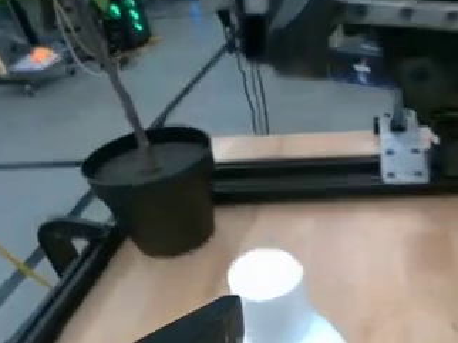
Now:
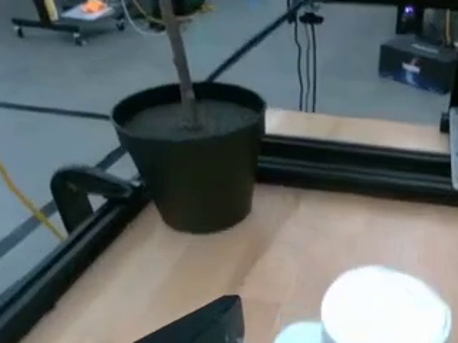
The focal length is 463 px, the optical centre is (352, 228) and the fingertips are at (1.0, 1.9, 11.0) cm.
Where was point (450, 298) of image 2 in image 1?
[385, 273]
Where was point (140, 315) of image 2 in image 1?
[131, 334]
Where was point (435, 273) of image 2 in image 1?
[375, 256]
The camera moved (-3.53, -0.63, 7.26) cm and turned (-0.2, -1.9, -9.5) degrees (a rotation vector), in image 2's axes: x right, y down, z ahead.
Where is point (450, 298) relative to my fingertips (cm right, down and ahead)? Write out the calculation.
In image 1: (385, 273)
Lens distortion: small
With the camera's turn undone = (385, 273) rotated by (0.2, 1.9, 9.5) degrees = (393, 278)
Disparity in x = 393 - 450 = -57 px
Pixels from centre = 393 - 352 = 41 px
Depth = (focal length · move right - pixels from centre · move ahead) / disparity = (463 · (-3.53) - 41 · 7.26) / (-57) = (-1634.39 - 297.66) / (-57) = -1932.05 / (-57) = 33.9 cm
Right of the camera = (x - centre x) · depth / focal length = (450 - 352) · 33.9 / 463 = 7.2 cm
Down from the camera = (y - centre y) · depth / focal length = (298 - 228) · 33.9 / 463 = 5.1 cm
Offset = (right, down, depth) - fingertips = (7.2, 5.1, 33.9) - (1.0, 1.9, 11.0) = (6.2, 3.2, 22.9) cm
Between the fingers? no
